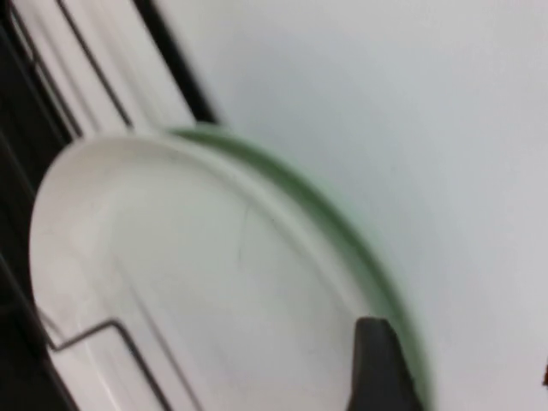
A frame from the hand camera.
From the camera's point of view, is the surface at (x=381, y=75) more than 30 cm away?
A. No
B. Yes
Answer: A
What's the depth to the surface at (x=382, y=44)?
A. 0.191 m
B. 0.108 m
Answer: A
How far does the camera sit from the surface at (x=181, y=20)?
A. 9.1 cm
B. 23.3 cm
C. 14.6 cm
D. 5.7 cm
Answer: B
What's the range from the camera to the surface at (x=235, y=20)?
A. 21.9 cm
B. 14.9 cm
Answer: A
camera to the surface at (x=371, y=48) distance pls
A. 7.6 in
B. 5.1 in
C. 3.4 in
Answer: A
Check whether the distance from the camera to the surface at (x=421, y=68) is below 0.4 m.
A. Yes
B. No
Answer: A
